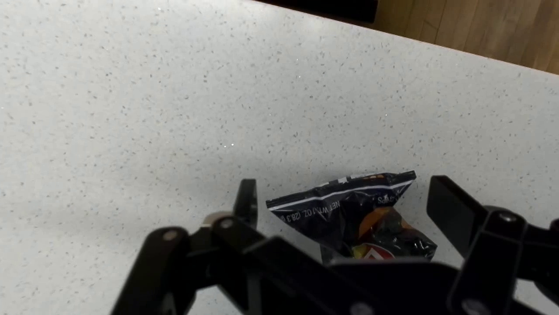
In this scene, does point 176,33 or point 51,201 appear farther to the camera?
point 51,201

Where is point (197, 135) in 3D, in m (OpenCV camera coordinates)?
(-0.082, -0.018, 0.306)

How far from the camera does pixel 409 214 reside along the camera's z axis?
0.34m

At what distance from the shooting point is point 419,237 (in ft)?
0.97

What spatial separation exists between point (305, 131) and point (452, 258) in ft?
0.73

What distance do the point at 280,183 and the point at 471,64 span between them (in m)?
0.22

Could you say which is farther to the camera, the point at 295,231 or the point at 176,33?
the point at 295,231

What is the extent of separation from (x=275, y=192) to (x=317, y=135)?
7.1 cm

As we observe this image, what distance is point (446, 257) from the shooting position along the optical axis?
1.168 feet

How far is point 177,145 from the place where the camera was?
0.31m

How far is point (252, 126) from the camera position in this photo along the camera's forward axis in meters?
0.31

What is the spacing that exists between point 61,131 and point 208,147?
134 mm

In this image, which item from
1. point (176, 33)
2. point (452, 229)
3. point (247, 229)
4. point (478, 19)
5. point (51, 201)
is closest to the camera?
point (247, 229)

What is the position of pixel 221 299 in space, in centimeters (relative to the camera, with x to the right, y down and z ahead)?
(-6.6, 15.7, 34.4)

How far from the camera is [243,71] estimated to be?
0.30 metres

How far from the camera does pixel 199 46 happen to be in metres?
0.29

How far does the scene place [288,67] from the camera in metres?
0.30

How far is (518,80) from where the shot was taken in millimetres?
319

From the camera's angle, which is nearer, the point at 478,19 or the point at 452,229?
the point at 452,229

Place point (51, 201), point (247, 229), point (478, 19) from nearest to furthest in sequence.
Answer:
point (247, 229), point (51, 201), point (478, 19)

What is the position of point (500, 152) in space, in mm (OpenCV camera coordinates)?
(229, -2, 334)

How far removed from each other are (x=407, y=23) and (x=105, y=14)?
110.7 centimetres

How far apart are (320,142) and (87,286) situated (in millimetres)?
282
